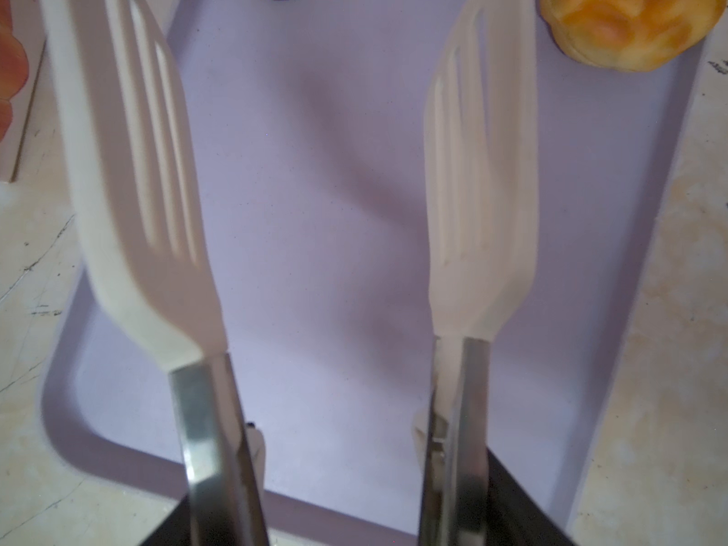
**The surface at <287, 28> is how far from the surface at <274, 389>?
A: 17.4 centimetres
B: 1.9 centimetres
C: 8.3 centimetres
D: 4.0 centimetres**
A

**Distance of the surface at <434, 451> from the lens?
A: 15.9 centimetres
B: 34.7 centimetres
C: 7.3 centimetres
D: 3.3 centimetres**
C

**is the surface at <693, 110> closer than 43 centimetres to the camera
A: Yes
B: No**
A

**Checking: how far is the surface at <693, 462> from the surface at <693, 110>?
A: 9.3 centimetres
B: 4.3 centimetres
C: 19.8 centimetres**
C

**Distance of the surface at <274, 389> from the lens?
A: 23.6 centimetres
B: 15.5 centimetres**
B

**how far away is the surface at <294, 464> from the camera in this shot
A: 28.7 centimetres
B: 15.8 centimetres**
B

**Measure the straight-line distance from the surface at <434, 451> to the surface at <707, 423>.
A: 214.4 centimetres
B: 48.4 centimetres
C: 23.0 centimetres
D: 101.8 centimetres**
C

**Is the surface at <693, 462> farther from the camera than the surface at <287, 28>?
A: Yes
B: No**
A

